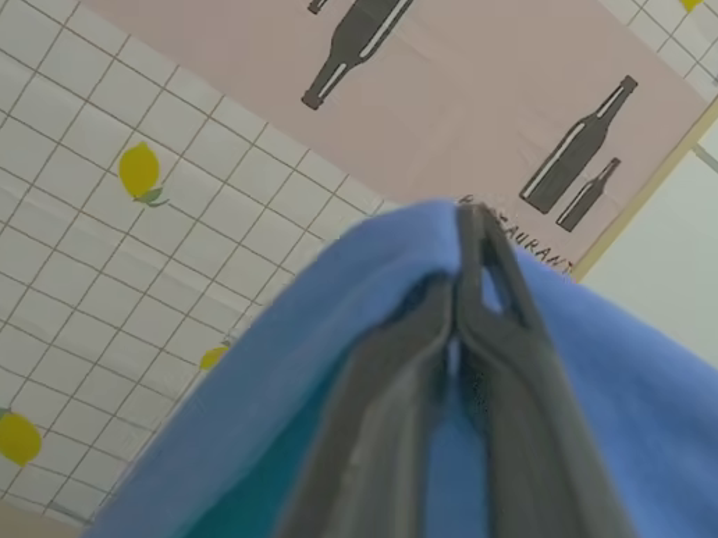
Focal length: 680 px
How far into the scene is point (448, 185), counting from the camera?
A. 72.3cm
B. 139.6cm
C. 269.3cm
D. 519.7cm
Answer: A
How far is point (125, 337) from me, looking through this camera?
A. 115.5cm
B. 76.7cm
Answer: B
Is point (553, 29) at a shallower depth than point (612, 231)?
A. No
B. Yes
Answer: B
Find the depth of point (214, 184).
A. 133.5cm
B. 70.2cm
Answer: B
What is the depth value of point (597, 78)?
A. 69.5cm
B. 37.6cm
C. 20.4cm
Answer: A
Now find how far point (683, 96) is from point (125, 337).
A. 33.0cm
B. 66.8cm
Answer: B
Can you tell if point (683, 96) is more than 130cm away from the camera?
A. Yes
B. No
Answer: B
